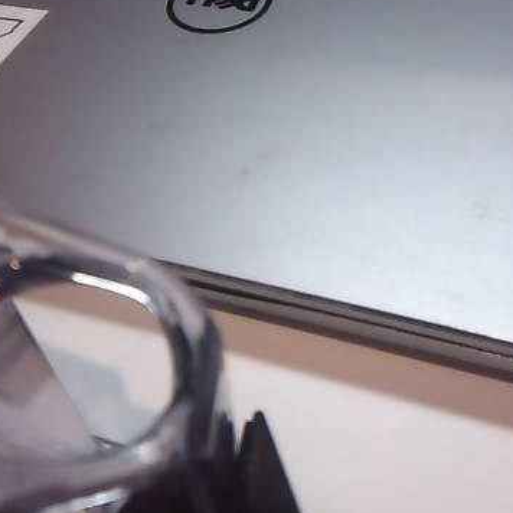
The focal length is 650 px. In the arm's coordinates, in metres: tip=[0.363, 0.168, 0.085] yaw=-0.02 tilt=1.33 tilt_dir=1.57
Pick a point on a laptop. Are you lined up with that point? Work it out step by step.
Laptop: at (389, 103)
Spot straight below the gripper: below the image
Offset right in the image ~ 0.035 m
Offset up in the image ~ 0.118 m
Image right, in the arm's axes = (cos(yaw), sin(yaw)) = (cos(-0.02), sin(-0.02)) = (1.000, -0.020)
Image up, in the arm's axes = (-sin(yaw), cos(yaw)) = (0.020, 1.000)
Move = offset right * image right + offset up * image up = 0.035 * (1.000, -0.020) + 0.118 * (0.020, 1.000) = (0.037, 0.117) m
New position = tip + move = (0.363, 0.168) + (0.037, 0.117) = (0.400, 0.285) m
Distance to move = sqrt(0.037**2 + 0.117**2) = 0.123 m
Lined up (within 0.02 m)? 0.123 >= 0.02, so no
